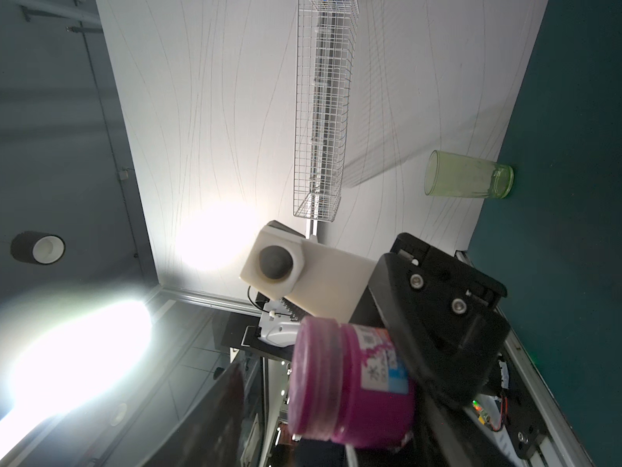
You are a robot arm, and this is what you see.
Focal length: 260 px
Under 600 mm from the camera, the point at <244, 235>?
No
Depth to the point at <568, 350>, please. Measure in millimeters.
318
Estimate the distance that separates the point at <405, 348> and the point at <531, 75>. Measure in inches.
25
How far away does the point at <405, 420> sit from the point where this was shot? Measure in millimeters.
77
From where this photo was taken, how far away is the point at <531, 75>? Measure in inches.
18
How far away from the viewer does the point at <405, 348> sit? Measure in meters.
0.08
